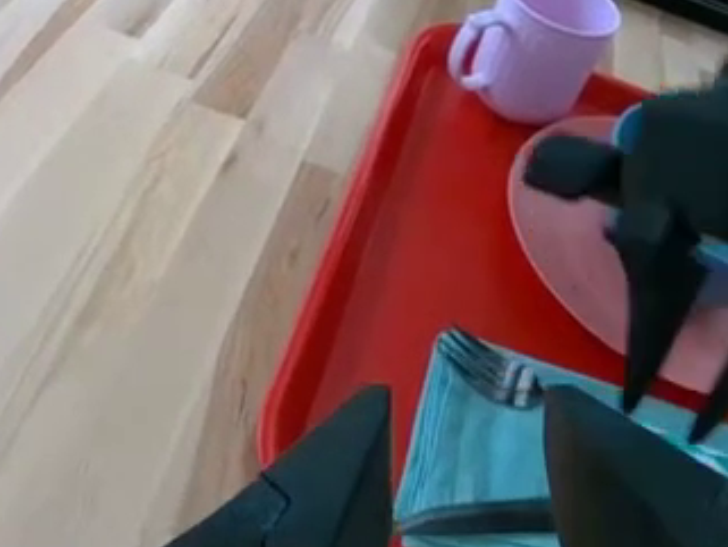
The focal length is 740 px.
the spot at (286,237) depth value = 43.8 centimeters
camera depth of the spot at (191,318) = 38.8 centimeters
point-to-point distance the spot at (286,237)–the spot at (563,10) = 27.3 centimeters
